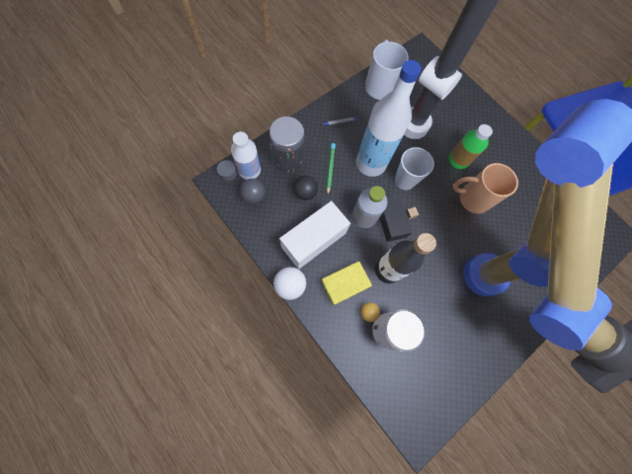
Does the sponge located at column 346, row 282 appear closer to the camera than the can located at column 399, row 331 in this picture? Yes or no? -> No
Does pixel column 348, row 198 appear closer to the camera than the block located at column 314, row 234 in this picture? Yes or no? -> No
Does the bottle located at column 388, row 123 appear closer to the camera than pixel column 527, row 388 in this picture? Yes or no? -> Yes
Does pixel column 505, row 141 appear closer to the camera than pixel column 476, row 197 in this picture? Yes or no? -> No
